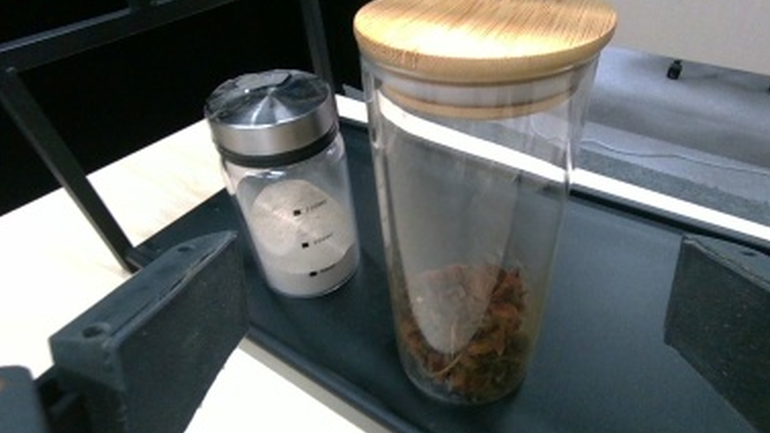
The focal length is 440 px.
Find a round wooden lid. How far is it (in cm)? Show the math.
Position in the image: (489, 31)
Endpoints: (356, 32), (611, 32)
Span in pixels = 611 - 356 = 255 px
True span ≈ 6.0 cm
Depth = focal length * true span / span in pixels = 440 * 6.0 / 255 = 10.4 cm
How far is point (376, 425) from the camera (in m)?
0.199
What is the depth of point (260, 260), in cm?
23.7
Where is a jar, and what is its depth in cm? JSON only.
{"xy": [270, 109], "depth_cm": 18.5}
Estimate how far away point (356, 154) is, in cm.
35.2
